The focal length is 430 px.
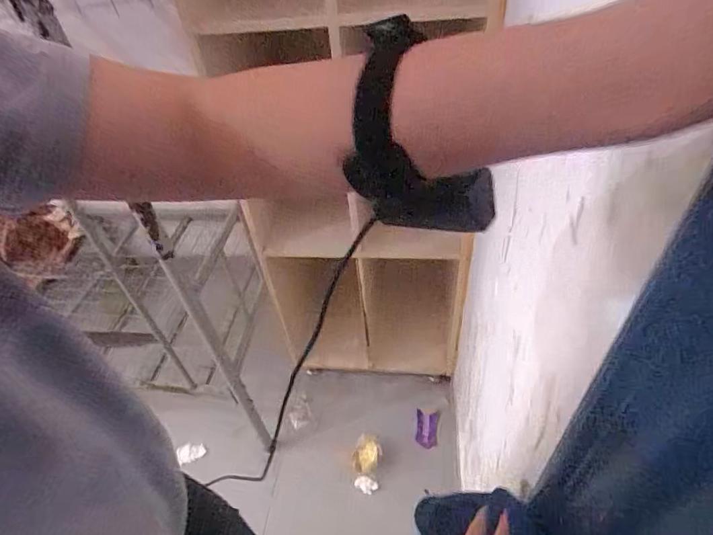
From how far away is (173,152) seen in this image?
28.2 cm

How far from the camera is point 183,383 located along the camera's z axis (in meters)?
1.25

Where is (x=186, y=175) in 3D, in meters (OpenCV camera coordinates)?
(-0.115, -0.062, 0.292)

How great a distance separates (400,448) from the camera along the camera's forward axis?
1496 millimetres

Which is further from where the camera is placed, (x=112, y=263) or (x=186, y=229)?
(x=186, y=229)

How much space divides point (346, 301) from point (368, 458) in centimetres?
52.3

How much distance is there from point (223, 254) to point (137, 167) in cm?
183.3

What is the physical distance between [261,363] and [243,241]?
0.66 metres

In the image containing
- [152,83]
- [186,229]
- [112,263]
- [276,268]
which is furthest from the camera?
[186,229]

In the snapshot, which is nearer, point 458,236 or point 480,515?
point 480,515

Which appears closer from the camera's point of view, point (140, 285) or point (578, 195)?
point (578, 195)

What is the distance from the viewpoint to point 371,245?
1.24 m

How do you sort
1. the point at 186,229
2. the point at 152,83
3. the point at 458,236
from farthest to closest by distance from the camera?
1. the point at 186,229
2. the point at 458,236
3. the point at 152,83

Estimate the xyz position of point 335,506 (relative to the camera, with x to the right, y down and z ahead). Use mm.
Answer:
(-68, 773, 1395)

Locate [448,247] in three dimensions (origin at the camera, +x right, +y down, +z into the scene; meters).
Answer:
(0.251, -0.054, 1.178)

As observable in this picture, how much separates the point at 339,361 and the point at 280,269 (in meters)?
0.48

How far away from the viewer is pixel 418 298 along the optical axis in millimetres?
1362

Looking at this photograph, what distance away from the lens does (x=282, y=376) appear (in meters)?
1.58

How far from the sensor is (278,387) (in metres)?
1.60

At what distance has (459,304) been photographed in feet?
4.46

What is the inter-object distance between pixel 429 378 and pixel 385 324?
0.37m

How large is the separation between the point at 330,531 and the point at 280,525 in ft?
0.52

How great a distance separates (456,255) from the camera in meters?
1.19
